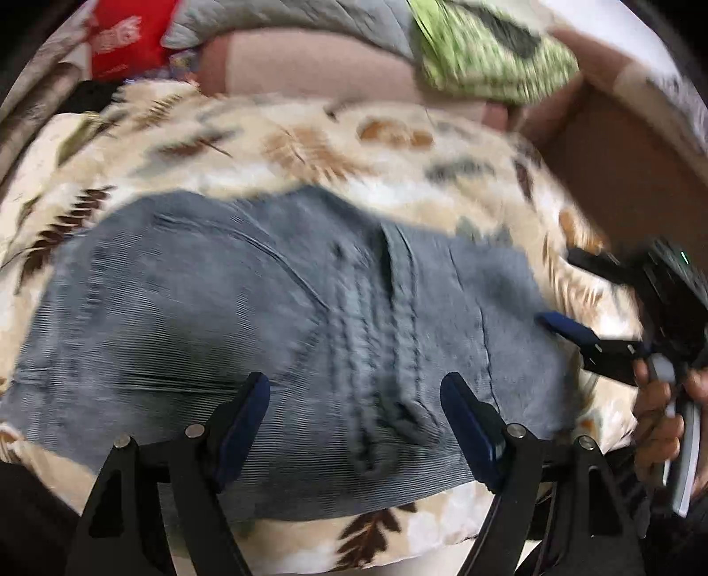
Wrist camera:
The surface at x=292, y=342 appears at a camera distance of sixteen centimetres.
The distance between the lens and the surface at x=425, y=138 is thirty-nine centimetres.
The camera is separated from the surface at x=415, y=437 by fourteen centimetres.
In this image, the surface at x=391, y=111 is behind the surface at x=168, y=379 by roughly thirty-three centimetres.
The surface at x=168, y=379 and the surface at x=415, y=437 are fourteen centimetres apart.
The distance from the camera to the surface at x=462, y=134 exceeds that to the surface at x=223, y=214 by twenty-eight centimetres.
